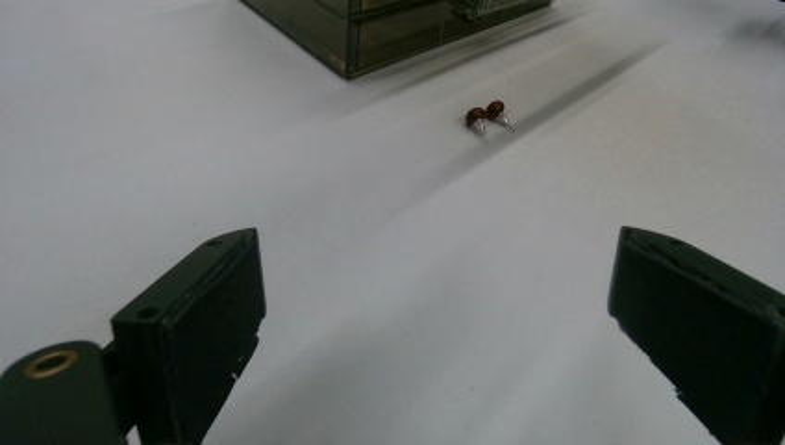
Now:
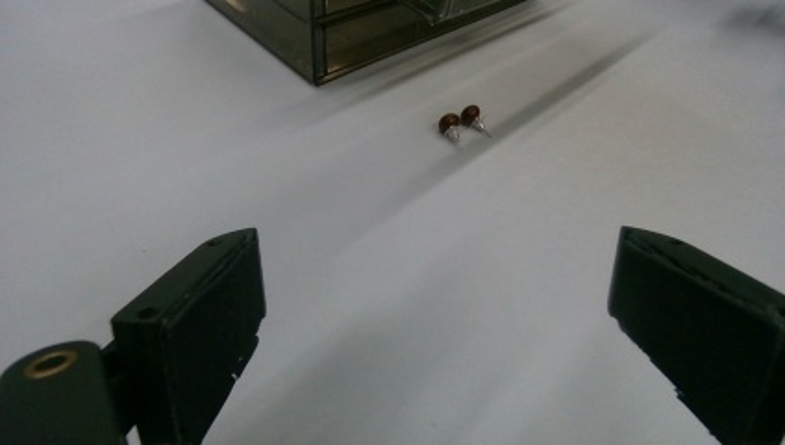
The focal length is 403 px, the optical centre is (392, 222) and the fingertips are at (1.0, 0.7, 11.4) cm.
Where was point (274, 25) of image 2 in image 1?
[309, 21]
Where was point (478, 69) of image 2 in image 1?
[500, 69]
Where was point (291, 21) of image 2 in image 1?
[328, 17]
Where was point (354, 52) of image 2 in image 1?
[384, 49]
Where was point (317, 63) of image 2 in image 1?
[350, 58]
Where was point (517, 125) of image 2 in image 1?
[540, 120]
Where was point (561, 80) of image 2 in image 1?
[580, 81]
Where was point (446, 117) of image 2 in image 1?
[473, 111]
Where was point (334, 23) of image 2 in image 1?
[368, 20]
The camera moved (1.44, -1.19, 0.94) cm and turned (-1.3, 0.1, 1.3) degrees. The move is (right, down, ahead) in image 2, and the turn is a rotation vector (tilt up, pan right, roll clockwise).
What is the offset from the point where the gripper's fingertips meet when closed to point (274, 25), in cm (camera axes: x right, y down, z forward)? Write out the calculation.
Same point in image 1: (309, 21)
Lens distortion: small
Corrected for the turn = (309, 21) rotated by (1.3, -0.1, -1.3) degrees = (303, 11)
Shift in x = 303 - 274 = 29 px
Pixels from centre = 303 - 392 = -89 px
Depth = (focal length × move right - pixels from centre × move ahead) / shift = (403 × 1.44 - (-89) × 0.94) / 29 = (580.32 - (-83.66)) / 29 = 663.98 / 29 = 22.9 cm
Right of the camera = (x - centre x) × depth / focal length = (274 - 392) × 22.9 / 403 = -6.7 cm
Down from the camera = (y - centre y) × depth / focal length = (25 - 222) × 22.9 / 403 = -11.2 cm
From the fingertips = (right, down, depth) - fingertips = (-6.7, -11.2, 22.9) - (1.0, 0.7, 11.4) = (-7.7, -11.9, 11.5) cm
Would the fingertips close on that exact spot? no
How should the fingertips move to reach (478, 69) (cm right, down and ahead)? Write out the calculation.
Same point in image 1: (500, 69)
Lens distortion: small
Corrected for the turn = (500, 69) rotated by (1.3, -0.1, -1.3) degrees = (497, 56)
Shift in x = 497 - 478 = 19 px
Pixels from centre = 497 - 392 = 105 px
Depth = (focal length × move right - pixels from centre × move ahead) / shift = (403 × 1.44 - 105 × 0.94) / 19 = (580.32 - 98.7) / 19 = 481.62 / 19 = 25.3 cm
Right of the camera = (x - centre x) × depth / focal length = (478 - 392) × 25.3 / 403 = 5.4 cm
Down from the camera = (y - centre y) × depth / focal length = (69 - 222) × 25.3 / 403 = -9.6 cm
From the fingertips = (right, down, depth) - fingertips = (5.4, -9.6, 25.3) - (1.0, 0.7, 11.4) = (4.4, -10.3, 13.9) cm
Would the fingertips close on that exact spot? no
